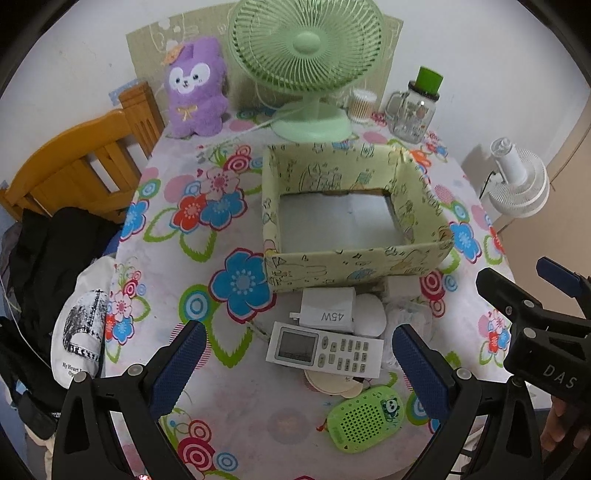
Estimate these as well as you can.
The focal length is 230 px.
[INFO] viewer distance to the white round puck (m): 0.249
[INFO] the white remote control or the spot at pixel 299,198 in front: white remote control
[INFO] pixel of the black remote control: no black remote control in view
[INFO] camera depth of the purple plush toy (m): 0.309
